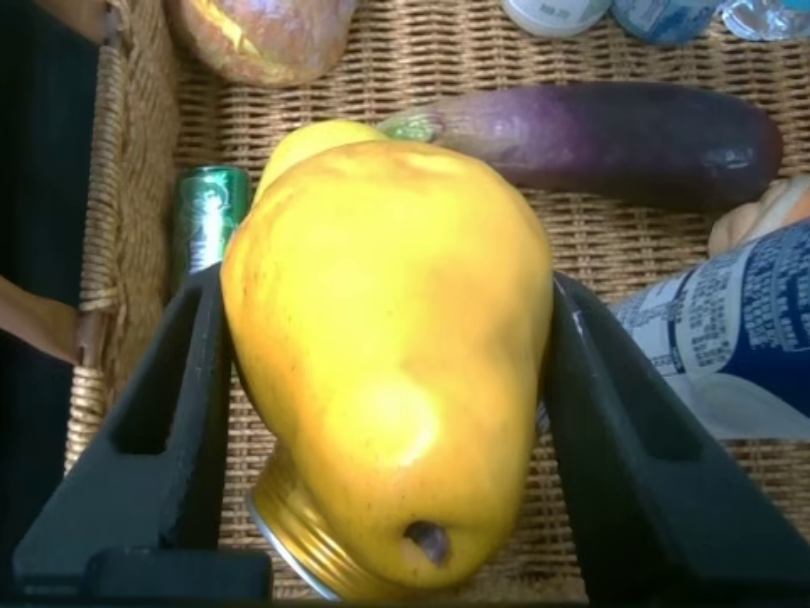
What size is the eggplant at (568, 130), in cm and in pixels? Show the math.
Physical span ≈ 13.9 cm
Endpoints: (419, 108), (781, 163)
Span in pixels = √((781 − 419)² + (163 − 108)²) = 366 px
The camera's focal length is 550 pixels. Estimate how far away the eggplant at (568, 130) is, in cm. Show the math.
Distance from the camera = focal length × physical span ÷ span in pixels = 550 × 13.9 ÷ 366 = 20.9 cm
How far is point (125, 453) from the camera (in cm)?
8.7
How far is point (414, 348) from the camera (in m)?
0.082
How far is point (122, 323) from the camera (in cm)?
17.5
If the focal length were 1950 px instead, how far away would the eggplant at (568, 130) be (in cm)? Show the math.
Distance from the camera = focal length × physical span ÷ span in pixels = 1950 × 13.9 ÷ 366 = 74.1 cm
